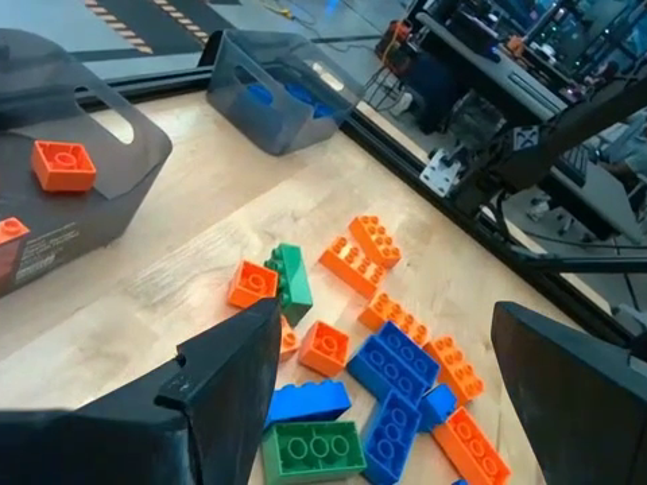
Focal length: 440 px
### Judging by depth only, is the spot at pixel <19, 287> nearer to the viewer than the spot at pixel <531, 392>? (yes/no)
No

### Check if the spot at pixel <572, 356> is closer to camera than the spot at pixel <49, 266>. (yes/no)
Yes

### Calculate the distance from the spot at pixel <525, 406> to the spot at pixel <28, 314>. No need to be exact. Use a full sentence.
The spot at pixel <525, 406> and the spot at pixel <28, 314> sit about 0.29 m from each other.

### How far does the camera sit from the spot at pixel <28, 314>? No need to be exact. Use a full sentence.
The range from the camera to the spot at pixel <28, 314> is 0.27 m.

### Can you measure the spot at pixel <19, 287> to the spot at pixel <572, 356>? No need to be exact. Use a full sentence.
The segment joining the spot at pixel <19, 287> and the spot at pixel <572, 356> has a length of 0.31 m.

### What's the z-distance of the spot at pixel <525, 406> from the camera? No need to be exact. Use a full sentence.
The depth of the spot at pixel <525, 406> is 0.09 m.

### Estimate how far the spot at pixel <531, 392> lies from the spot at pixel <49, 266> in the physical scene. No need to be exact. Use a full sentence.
The real-world distance between the spot at pixel <49, 266> and the spot at pixel <531, 392> is approximately 0.29 m.

